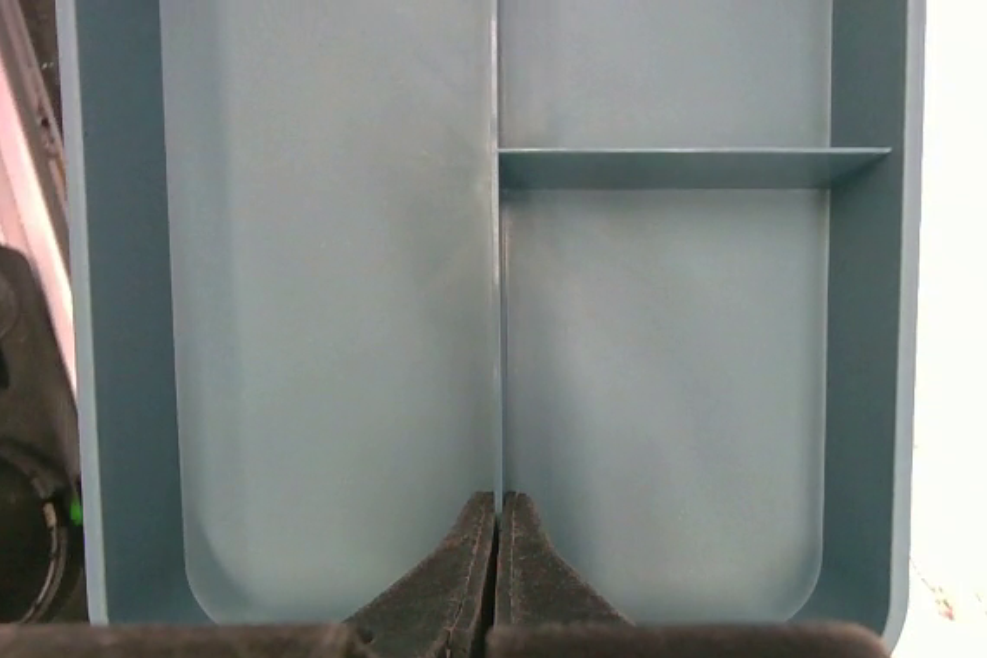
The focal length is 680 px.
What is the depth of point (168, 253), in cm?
14.6
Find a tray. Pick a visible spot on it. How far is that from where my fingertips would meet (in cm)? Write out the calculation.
Where the fingertips would meet: pixel (503, 509), depth ≈ 14.9 cm
Tray: pixel (579, 255), depth ≈ 14.9 cm
Forward = object depth − fingertip depth = 14.9 − 14.9 = 0.0 cm
Right of the fingertips ≈ 1.7 cm
Down from the fingertips ≈ -5.6 cm
Distance = √(forward² + right² + down²) = √(0.0² + 1.7² + (-5.6)²) = 5.9 cm
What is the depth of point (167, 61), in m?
0.14
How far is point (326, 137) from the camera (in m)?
0.15
